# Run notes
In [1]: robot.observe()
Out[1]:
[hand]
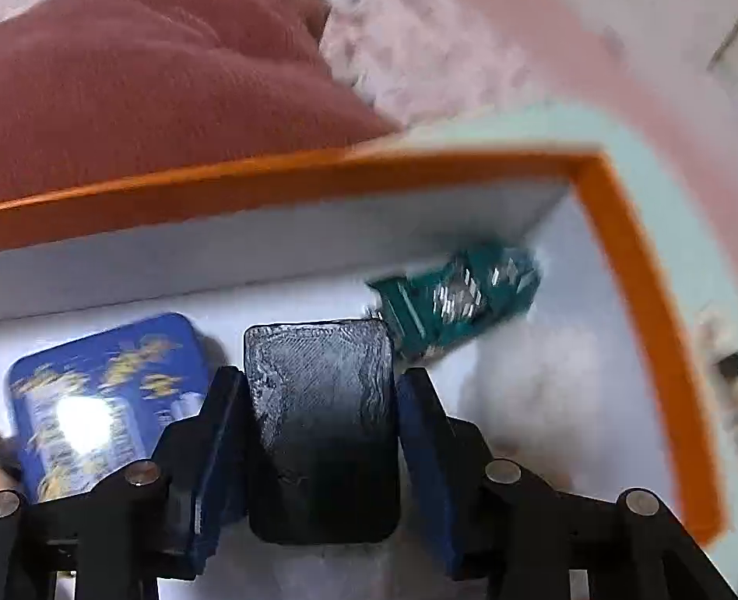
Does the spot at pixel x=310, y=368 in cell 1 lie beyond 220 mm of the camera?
Nope
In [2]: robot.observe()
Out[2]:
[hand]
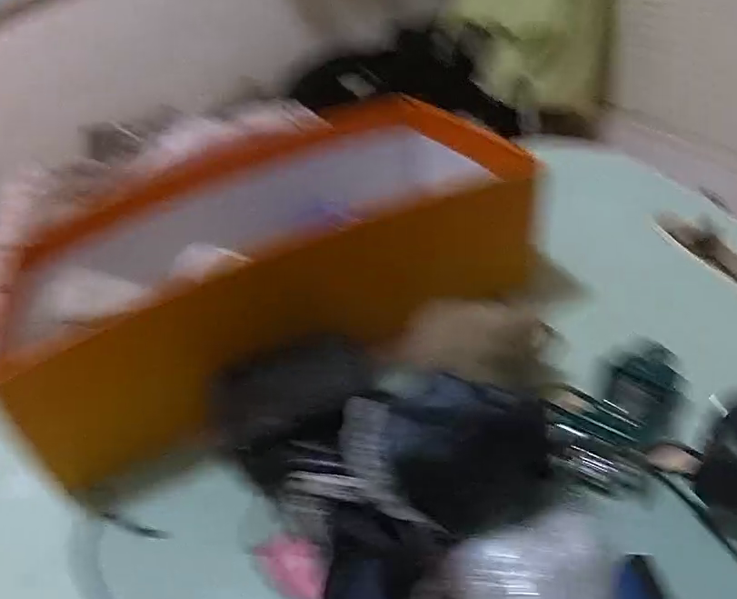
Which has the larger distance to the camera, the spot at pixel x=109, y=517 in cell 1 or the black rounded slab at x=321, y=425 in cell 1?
black rounded slab at x=321, y=425 in cell 1
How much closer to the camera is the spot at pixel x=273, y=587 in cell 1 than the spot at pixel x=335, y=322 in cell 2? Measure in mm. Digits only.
76
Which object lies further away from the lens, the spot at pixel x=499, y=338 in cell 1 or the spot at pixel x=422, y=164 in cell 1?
spot at pixel x=499, y=338 in cell 1
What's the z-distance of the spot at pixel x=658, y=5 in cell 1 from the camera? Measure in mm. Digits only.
621
